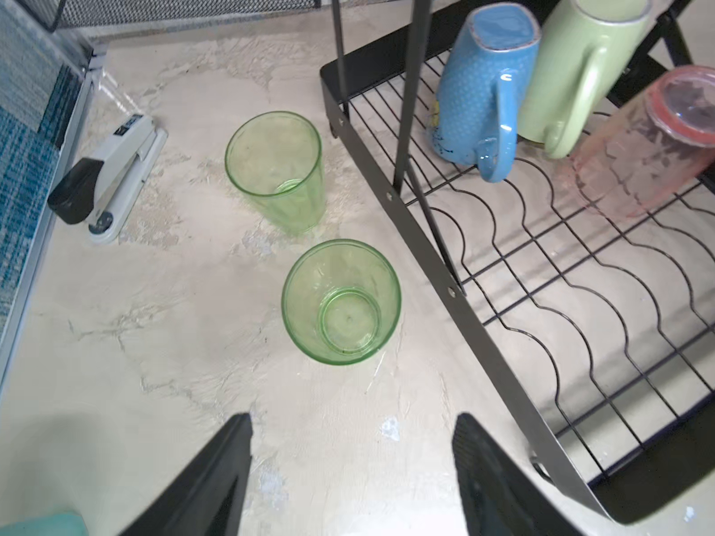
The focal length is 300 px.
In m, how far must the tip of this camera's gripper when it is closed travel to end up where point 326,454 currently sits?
0.194

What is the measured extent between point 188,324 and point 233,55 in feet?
1.230

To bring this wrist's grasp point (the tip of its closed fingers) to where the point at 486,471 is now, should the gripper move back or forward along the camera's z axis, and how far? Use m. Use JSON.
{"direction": "back", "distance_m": 0.018}

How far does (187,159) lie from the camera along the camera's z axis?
1.237ft

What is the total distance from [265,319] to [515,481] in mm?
266

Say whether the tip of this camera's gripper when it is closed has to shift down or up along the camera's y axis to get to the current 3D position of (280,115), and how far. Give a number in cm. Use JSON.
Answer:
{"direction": "up", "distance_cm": 17.8}

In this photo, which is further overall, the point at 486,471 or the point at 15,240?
the point at 15,240

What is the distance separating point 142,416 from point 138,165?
270 millimetres

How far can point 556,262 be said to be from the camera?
0.281m

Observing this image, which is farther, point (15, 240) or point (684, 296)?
point (15, 240)

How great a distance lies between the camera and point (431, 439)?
0.849 ft

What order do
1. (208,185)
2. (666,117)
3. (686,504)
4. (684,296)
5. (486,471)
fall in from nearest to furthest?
(486,471) < (666,117) < (686,504) < (684,296) < (208,185)

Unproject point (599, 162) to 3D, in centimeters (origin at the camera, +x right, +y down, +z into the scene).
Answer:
(21.2, -8.7, 26.3)

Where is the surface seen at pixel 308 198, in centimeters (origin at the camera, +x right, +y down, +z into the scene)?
(-4.4, -5.9, 26.6)

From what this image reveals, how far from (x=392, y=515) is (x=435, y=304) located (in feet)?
0.545

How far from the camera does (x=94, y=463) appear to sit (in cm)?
26.9

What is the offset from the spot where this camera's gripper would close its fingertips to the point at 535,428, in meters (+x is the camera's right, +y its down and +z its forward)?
(0.125, 0.057, 0.117)

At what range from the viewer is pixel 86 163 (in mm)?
317

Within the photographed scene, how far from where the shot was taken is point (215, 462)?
70 mm

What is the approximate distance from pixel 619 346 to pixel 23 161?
0.722 meters

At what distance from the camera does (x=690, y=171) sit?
224 mm

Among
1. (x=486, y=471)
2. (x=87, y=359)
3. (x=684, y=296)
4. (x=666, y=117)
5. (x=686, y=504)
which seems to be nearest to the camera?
(x=486, y=471)

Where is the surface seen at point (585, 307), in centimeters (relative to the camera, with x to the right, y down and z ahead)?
(20.2, 3.3, 26.9)

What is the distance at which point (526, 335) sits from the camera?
0.268m

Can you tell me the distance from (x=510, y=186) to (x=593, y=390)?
0.186 meters

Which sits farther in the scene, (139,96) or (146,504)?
(139,96)

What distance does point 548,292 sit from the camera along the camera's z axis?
0.275 m
